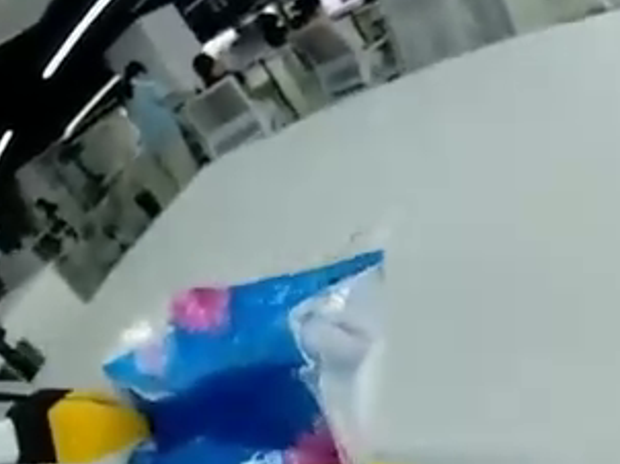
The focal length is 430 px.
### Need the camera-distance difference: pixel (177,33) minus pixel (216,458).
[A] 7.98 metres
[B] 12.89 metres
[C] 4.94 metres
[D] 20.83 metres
[C] 4.94 metres

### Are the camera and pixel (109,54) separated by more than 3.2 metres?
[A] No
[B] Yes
[B] Yes

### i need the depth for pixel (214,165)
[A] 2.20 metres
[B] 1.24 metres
[B] 1.24 metres

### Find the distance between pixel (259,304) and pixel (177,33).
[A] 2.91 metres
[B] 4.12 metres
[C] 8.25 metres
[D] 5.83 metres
[D] 5.83 metres

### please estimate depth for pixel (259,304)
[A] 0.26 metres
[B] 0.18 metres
[B] 0.18 metres

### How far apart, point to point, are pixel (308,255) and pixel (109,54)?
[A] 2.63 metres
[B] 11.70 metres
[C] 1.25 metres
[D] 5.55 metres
[D] 5.55 metres

